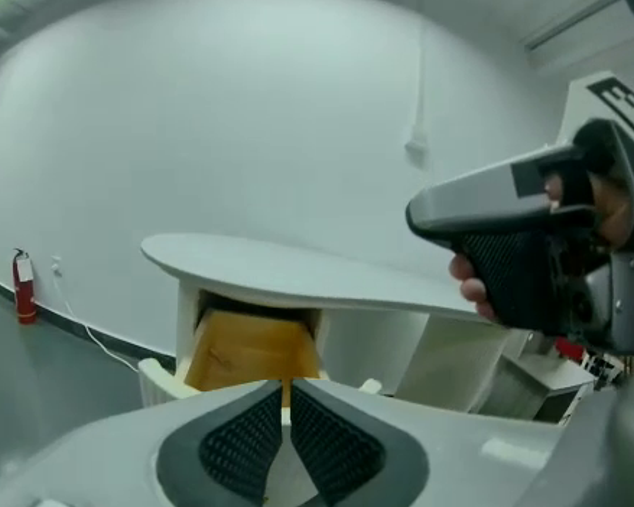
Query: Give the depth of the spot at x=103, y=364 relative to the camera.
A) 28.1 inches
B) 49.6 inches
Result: A)
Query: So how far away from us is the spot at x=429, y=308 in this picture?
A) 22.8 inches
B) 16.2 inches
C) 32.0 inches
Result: B)
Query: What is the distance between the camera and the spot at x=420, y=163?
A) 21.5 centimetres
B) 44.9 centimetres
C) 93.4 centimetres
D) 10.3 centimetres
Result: C)
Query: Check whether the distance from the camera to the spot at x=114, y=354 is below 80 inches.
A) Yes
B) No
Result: A)
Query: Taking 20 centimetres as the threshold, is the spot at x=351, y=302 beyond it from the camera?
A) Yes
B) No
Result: A)
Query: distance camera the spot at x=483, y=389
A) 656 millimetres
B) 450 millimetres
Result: A)
